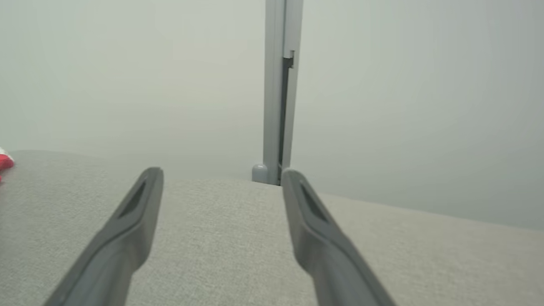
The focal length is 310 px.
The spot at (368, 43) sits 0.564 m from the camera.
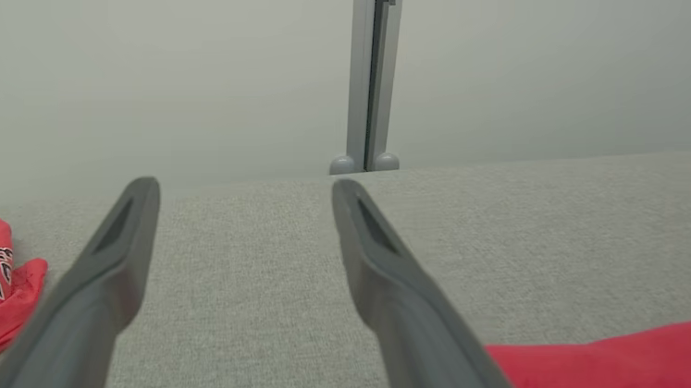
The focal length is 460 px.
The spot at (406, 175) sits 0.429 m from the camera.
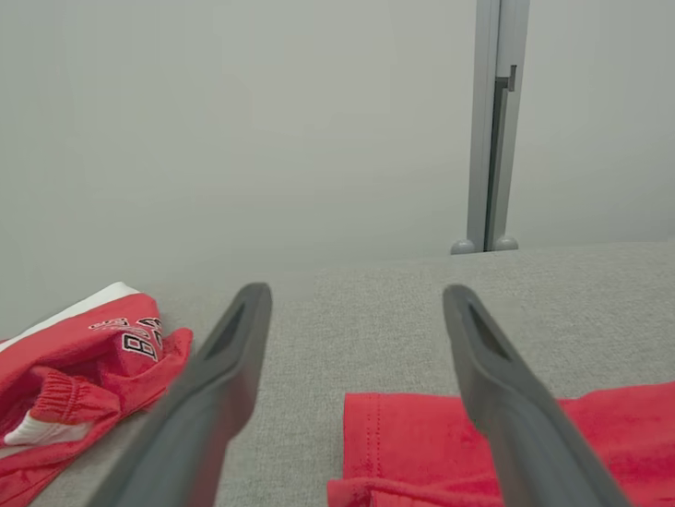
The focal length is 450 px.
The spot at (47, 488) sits 0.244 m from the camera.
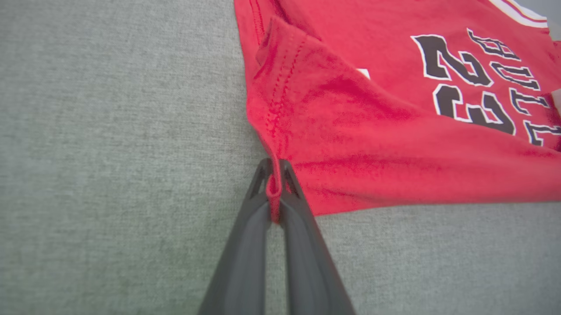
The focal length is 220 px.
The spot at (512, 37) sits 0.222 m from the camera.
